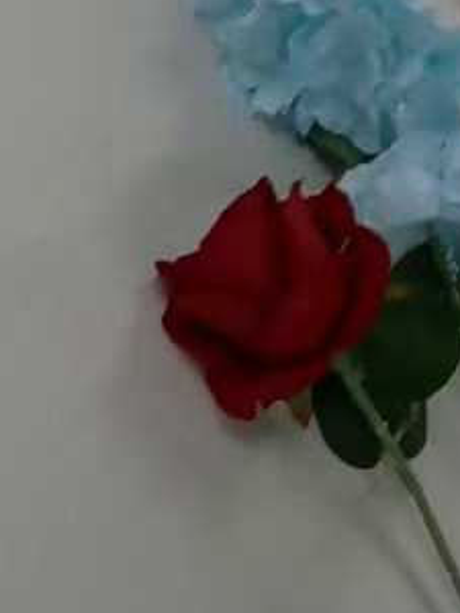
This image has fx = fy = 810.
Question: What depth does the camera see the spot at 426,293 at?
Answer: Around 35.1 cm.

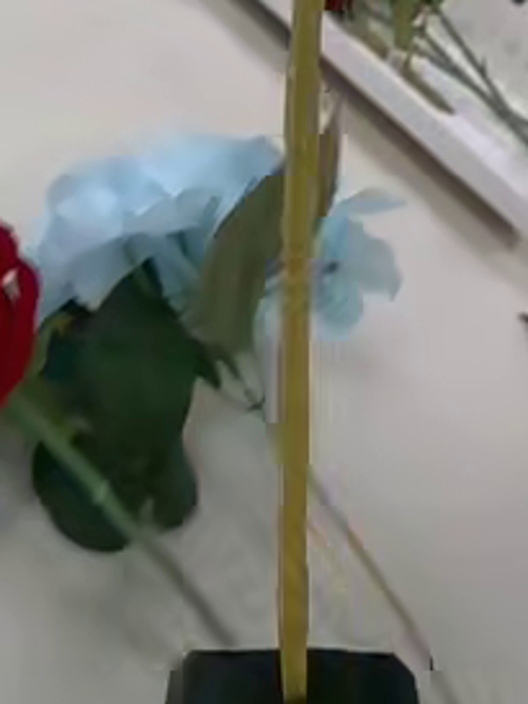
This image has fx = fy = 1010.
Question: What depth does the camera see the spot at 433,682 at?
Answer: Around 42.8 cm.

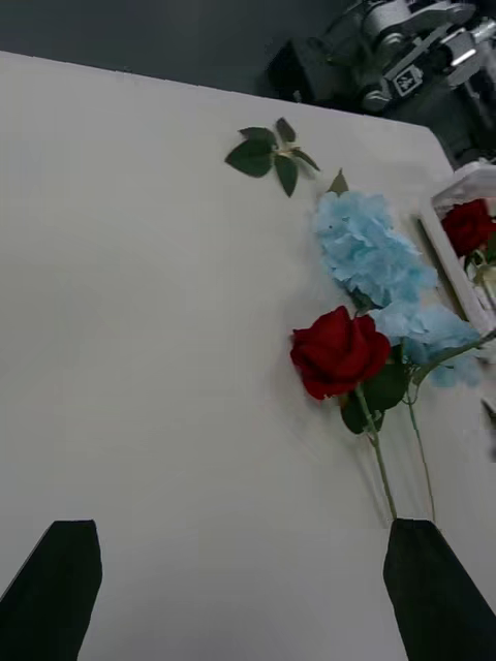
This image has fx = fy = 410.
Question: What depth does the camera see the spot at 307,351 at?
Answer: Around 37.8 cm.

